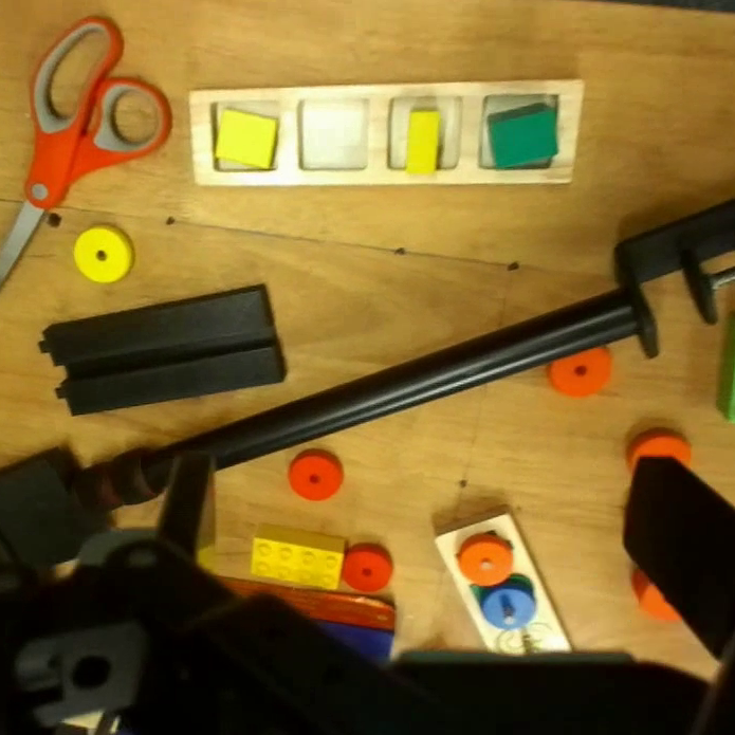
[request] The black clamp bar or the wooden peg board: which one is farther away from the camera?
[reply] wooden peg board
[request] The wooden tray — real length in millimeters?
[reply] 217
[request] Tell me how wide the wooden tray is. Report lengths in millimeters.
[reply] 55
